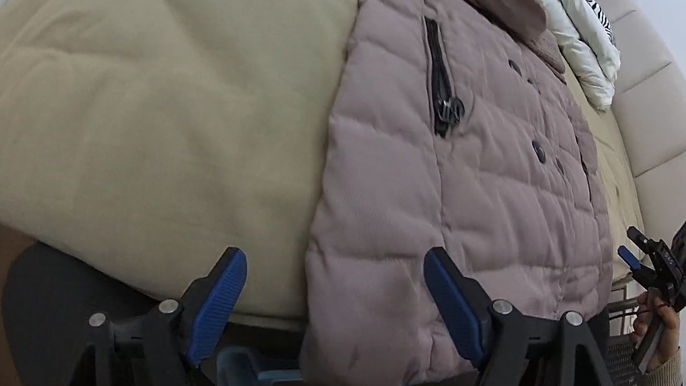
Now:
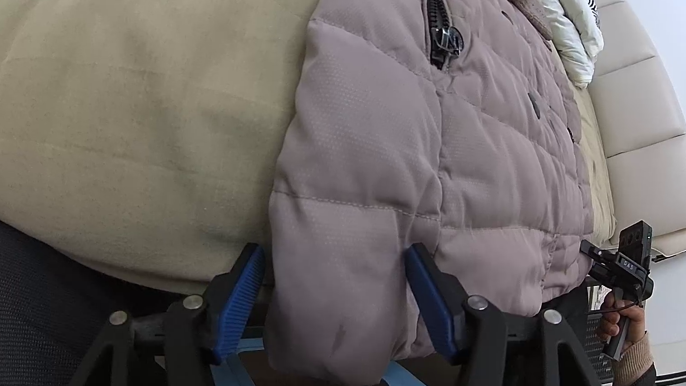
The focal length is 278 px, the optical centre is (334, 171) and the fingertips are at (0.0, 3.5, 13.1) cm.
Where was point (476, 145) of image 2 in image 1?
[473, 202]
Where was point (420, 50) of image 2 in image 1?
[424, 124]
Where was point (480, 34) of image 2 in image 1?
[483, 93]
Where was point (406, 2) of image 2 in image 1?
[410, 82]
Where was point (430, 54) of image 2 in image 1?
[434, 125]
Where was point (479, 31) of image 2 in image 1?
[483, 90]
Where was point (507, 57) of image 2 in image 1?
[511, 110]
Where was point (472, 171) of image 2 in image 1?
[470, 225]
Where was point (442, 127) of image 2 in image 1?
[442, 191]
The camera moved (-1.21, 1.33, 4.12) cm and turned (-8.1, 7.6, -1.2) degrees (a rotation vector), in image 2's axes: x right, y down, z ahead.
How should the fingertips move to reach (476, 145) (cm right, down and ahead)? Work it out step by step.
In image 1: (473, 202)
Lens distortion: significant, but it mostly cancels in the depth
Corrected for the turn = (473, 202) rotated by (8.1, -7.6, 1.2) degrees = (429, 164)
Parallax in x = 429 - 476 = -47 px
Pixels from centre = 429 - 334 = 95 px
Depth = (focal length * move right - pixels from centre * move ahead) / parallax = (278 * (-1.21) - 95 * 4.12) / (-47) = (-336.38 - 391.4) / (-47) = -727.78 / (-47) = 15.5 cm
Right of the camera: about 8.8 cm
Down from the camera: about -1.6 cm
From the fingertips = (right, down, depth) - fingertips = (8.8, -1.6, 15.5) - (0.0, 3.5, 13.1) = (8.8, -5.1, 2.4) cm
Between the fingers? no
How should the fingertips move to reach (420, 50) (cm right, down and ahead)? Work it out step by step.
In image 1: (424, 124)
Lens distortion: too large to triangulate
Depth: about 14.0 cm
Right of the camera: about 4.8 cm
Down from the camera: about -6.8 cm
From the fingertips = (right, down, depth) - fingertips = (4.8, -6.8, 14.0) - (0.0, 3.5, 13.1) = (4.8, -10.3, 0.9) cm
Between the fingers? no
